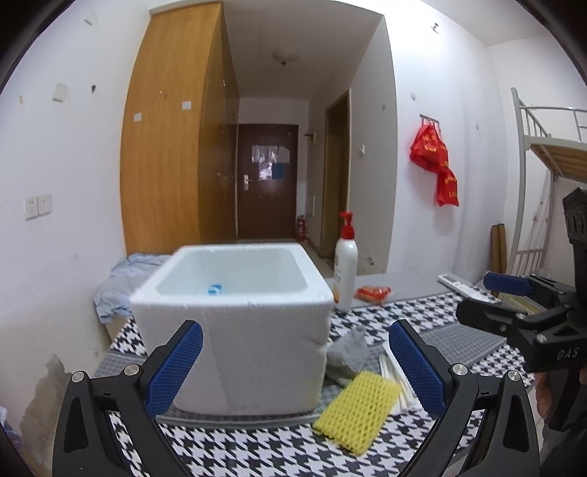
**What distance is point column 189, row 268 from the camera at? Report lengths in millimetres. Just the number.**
283

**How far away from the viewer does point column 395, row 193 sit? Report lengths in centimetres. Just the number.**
136.6

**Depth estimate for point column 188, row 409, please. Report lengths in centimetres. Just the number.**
19.8

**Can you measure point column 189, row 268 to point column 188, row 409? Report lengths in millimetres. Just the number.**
185

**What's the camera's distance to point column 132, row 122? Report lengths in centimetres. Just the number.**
100.5

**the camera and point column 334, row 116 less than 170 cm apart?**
No

